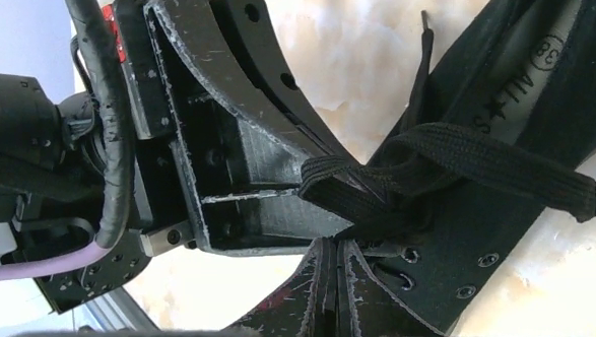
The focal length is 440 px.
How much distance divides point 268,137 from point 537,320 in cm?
14.5

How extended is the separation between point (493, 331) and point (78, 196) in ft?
0.676

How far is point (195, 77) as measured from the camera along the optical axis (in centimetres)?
17.1

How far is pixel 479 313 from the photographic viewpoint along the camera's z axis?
0.677ft

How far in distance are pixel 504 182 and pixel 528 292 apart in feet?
0.349

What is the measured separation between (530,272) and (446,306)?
43mm

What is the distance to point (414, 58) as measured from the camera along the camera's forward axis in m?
0.216

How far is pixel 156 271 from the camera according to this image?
0.499 metres

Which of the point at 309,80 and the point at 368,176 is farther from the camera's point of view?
the point at 309,80

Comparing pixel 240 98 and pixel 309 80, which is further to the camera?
pixel 309 80

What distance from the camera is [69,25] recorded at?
0.628 m

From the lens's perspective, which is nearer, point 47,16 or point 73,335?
point 73,335

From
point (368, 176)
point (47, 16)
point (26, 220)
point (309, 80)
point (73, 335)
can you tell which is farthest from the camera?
point (47, 16)

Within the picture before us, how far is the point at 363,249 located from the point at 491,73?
7.9 cm

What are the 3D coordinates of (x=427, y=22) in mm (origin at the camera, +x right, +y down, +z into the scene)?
(63, -70, 209)

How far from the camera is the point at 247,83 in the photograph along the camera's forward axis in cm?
16.4

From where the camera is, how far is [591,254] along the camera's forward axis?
0.541ft

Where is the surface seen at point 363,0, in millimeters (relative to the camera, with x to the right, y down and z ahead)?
(36, -90, 236)

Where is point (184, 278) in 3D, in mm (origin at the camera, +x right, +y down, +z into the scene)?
(-112, 110, 449)

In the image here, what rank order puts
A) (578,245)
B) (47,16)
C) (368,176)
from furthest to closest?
1. (47,16)
2. (578,245)
3. (368,176)

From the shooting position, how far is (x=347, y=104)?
0.254m

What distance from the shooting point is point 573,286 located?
0.171 metres

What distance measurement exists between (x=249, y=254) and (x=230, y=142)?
0.045 m
